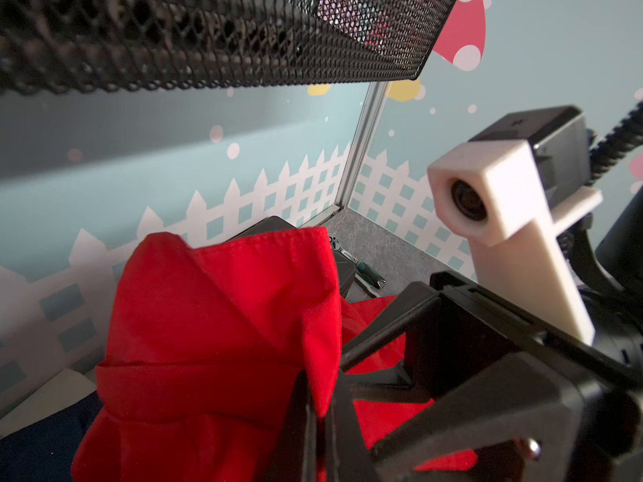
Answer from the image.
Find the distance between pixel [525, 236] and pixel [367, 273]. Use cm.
43 cm
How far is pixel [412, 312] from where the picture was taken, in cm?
14 cm
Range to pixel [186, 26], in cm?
8 cm
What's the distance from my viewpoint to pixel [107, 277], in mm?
291 mm
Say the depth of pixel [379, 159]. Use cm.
68 cm
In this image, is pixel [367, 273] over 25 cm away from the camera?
yes
